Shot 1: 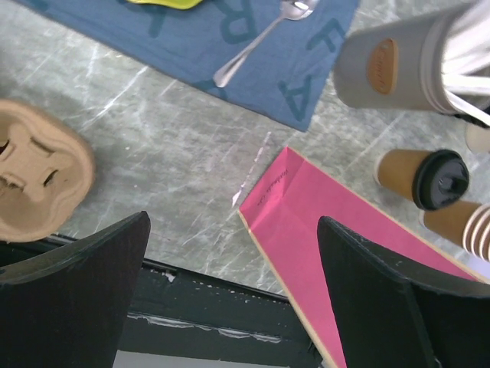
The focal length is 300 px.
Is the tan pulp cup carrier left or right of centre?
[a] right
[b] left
b
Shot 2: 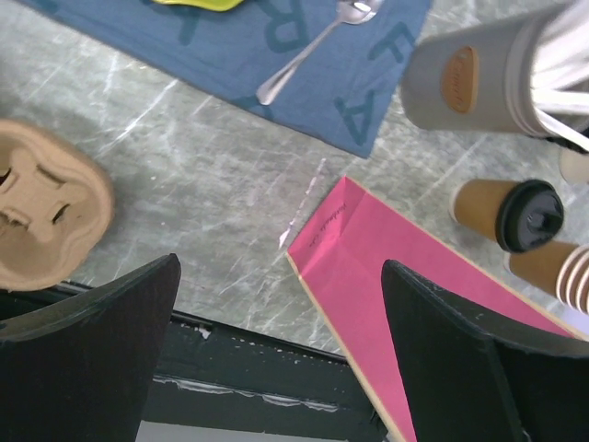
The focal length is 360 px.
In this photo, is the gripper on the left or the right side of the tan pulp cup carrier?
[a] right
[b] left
a
